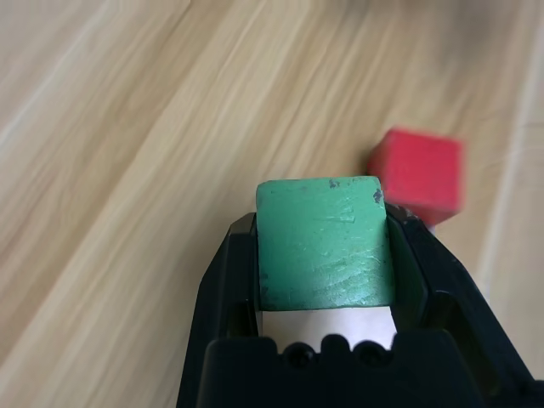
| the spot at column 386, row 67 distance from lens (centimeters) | 23.2 |
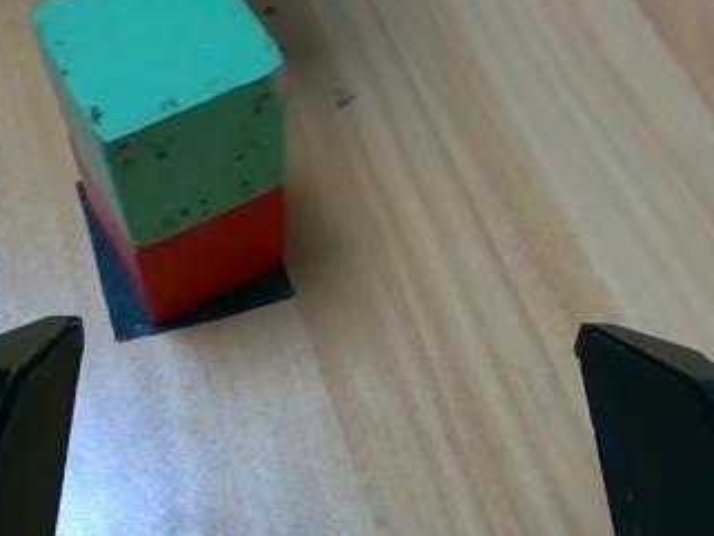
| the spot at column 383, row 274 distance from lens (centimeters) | 23.7 |
